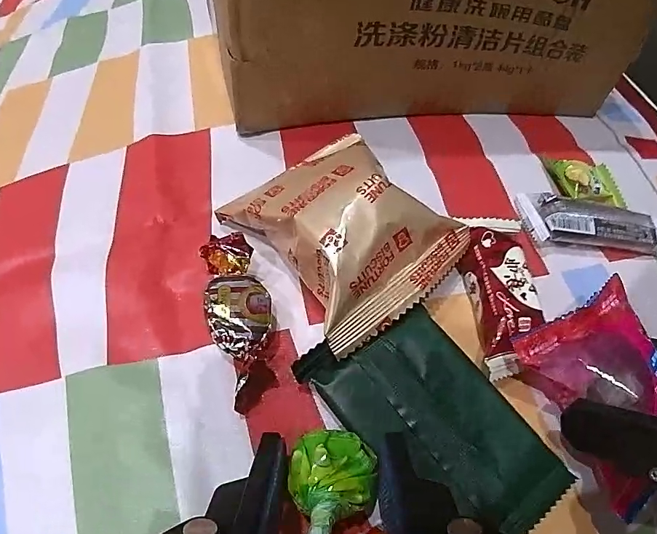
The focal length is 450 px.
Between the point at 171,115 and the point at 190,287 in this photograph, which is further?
the point at 171,115

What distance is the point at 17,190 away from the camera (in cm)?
18.5

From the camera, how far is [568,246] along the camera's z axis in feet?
0.605

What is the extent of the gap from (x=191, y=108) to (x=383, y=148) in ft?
0.334

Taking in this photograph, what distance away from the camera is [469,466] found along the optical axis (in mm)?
119

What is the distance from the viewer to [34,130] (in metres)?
0.213

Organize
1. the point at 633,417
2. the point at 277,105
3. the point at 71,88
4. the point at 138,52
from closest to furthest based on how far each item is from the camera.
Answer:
the point at 633,417, the point at 277,105, the point at 71,88, the point at 138,52

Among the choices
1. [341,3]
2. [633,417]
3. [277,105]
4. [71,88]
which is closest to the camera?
[633,417]

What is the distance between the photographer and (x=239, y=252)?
0.151 m

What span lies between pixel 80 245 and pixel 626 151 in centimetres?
31.0

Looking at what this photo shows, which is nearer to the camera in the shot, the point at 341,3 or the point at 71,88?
the point at 341,3

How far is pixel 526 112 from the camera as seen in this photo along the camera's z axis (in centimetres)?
23.8

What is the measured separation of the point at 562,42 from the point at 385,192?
151 mm

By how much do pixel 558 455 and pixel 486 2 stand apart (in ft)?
0.614

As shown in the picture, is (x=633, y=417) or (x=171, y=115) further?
(x=171, y=115)

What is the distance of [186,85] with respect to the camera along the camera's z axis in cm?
23.3

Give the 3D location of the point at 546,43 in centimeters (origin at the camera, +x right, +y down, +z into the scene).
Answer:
(11.0, -12.0, 19.1)

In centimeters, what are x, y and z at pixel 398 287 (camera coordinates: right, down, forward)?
(2.2, 0.6, 14.0)

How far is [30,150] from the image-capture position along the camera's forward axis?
0.666ft

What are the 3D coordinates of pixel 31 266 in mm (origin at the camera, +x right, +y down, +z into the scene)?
(-126, -5, 161)

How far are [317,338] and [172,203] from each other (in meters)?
0.087

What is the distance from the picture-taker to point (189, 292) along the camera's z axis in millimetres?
158

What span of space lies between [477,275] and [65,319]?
0.506ft
